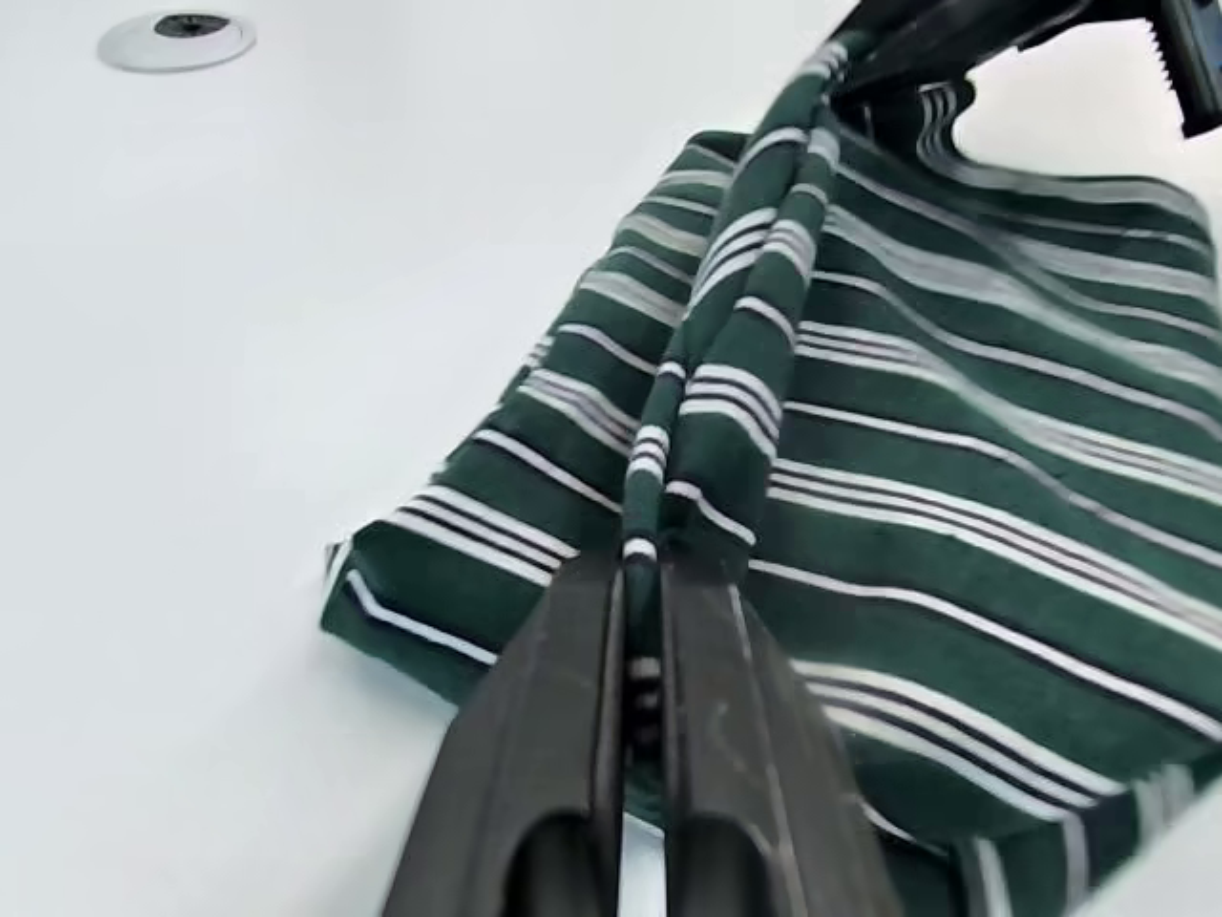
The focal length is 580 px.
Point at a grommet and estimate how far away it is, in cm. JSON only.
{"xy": [178, 41], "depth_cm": 23.6}
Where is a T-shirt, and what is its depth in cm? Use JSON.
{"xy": [953, 516], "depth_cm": 11.0}
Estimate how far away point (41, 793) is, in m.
0.096
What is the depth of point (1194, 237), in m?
0.204
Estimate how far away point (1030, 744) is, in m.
0.089
